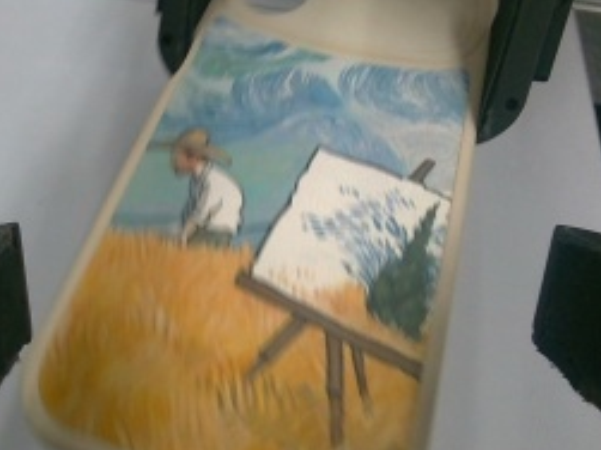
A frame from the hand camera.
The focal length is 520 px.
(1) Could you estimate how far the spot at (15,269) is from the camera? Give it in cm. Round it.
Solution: Depth: 8 cm.
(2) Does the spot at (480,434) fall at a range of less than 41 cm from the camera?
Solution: Yes
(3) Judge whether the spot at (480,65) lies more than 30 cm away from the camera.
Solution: No
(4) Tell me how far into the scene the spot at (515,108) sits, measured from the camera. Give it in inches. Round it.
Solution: The camera is 5 in from the spot at (515,108).
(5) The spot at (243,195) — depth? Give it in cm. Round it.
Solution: Around 12 cm.
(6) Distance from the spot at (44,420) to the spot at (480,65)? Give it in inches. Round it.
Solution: My estimate is 5 in.
